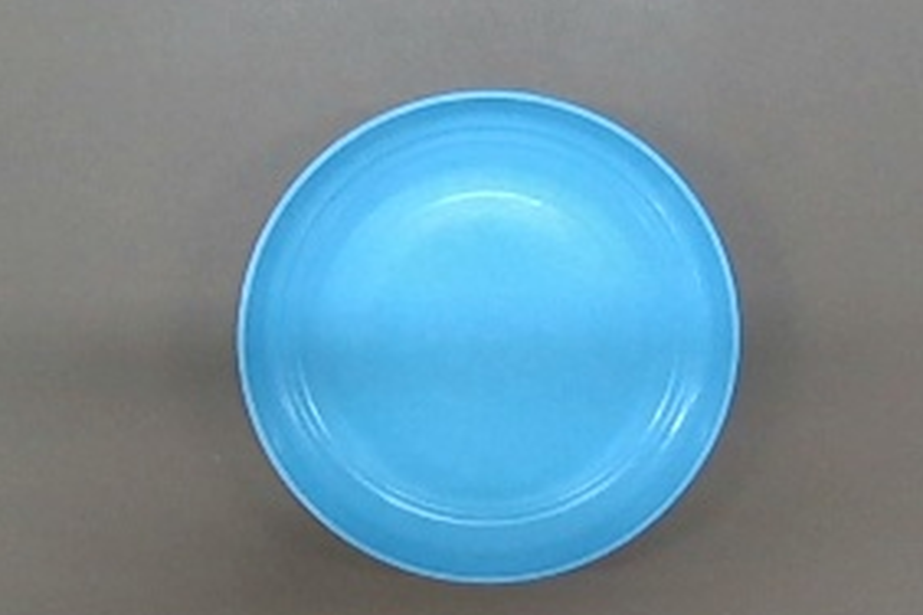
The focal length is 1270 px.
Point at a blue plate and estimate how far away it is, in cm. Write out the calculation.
Location: (492, 332)
Endpoints: (240, 336), (738, 336)
Size in the image = 738 - 240 = 498 px
Real size ~ 19.7 cm
Distance = focal length * real size / size in the image = 1270 * 19.7 / 498 = 50.2 cm
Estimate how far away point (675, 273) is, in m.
0.51
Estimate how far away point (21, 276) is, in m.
0.52
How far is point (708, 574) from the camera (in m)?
0.55
